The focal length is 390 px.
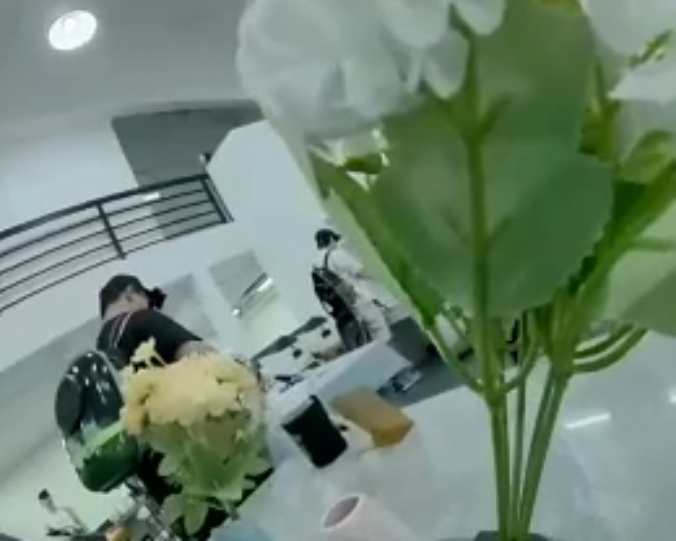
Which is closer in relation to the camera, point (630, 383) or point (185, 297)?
point (630, 383)

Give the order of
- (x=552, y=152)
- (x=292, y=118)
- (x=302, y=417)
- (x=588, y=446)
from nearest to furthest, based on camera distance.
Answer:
(x=552, y=152) → (x=292, y=118) → (x=588, y=446) → (x=302, y=417)

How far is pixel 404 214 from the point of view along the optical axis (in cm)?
8.6

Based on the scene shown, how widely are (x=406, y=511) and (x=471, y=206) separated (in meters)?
0.440

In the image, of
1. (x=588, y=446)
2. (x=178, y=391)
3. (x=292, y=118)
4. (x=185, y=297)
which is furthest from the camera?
(x=185, y=297)

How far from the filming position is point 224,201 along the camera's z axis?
5.565 metres

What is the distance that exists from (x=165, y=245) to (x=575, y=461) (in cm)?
538.6

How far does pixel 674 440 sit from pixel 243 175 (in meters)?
5.313

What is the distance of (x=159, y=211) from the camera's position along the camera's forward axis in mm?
5362

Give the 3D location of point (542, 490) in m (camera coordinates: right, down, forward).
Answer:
(0.169, 0.197, 0.281)

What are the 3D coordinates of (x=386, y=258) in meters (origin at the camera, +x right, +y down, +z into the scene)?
(0.011, -0.003, 0.093)

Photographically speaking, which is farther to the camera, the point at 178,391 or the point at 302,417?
the point at 302,417

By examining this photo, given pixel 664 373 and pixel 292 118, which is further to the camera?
pixel 664 373

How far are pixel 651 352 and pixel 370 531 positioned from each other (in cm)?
37.9

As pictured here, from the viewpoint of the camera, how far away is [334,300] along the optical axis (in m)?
3.777

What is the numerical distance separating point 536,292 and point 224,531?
424mm

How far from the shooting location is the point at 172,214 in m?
5.422

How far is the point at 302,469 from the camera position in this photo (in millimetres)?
813

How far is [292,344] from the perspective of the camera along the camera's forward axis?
4.403m

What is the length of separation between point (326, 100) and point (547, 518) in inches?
12.87

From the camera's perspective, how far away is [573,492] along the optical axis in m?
0.250

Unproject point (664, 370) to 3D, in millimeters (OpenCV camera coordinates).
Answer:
(333, 98, 303)

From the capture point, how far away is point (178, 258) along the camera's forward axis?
5135 mm
